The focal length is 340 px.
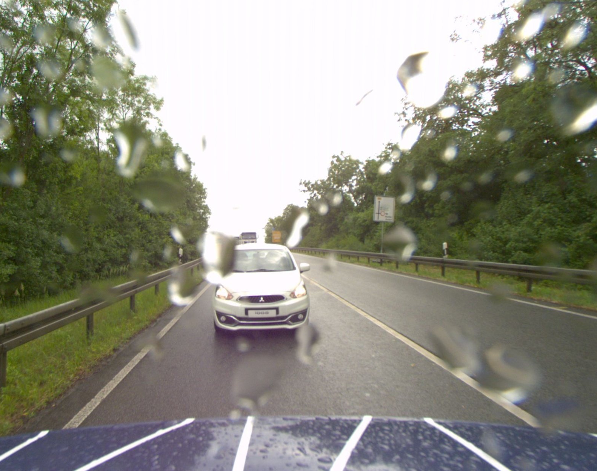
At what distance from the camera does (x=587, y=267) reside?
11082 mm

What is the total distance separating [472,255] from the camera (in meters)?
15.5

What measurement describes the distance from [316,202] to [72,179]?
35.8m

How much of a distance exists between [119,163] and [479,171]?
20393 millimetres

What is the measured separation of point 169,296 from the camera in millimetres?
9499

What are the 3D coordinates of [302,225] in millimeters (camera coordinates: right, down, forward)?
(185, -1799, 63722)

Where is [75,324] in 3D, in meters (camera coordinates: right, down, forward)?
(-3.16, 1.26, 4.43)

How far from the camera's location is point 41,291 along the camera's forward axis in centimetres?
921

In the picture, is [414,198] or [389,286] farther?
[414,198]

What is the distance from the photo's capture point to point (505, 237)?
13.8m

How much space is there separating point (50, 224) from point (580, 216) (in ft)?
54.1

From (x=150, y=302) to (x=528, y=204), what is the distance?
13489 mm

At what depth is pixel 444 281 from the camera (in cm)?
1271

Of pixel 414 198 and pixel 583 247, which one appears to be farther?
pixel 414 198

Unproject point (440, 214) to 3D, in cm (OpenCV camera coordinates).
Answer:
(846, -123, 2268)

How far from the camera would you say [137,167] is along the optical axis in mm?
21266

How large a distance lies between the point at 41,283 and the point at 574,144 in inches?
743

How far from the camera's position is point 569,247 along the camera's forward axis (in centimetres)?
1171

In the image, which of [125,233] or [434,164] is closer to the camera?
[125,233]

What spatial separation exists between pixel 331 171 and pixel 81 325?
42.9m

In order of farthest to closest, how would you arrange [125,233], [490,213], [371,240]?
[371,240] > [490,213] > [125,233]

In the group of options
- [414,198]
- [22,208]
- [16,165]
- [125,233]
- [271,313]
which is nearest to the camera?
[271,313]

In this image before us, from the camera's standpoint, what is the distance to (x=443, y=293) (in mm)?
10654
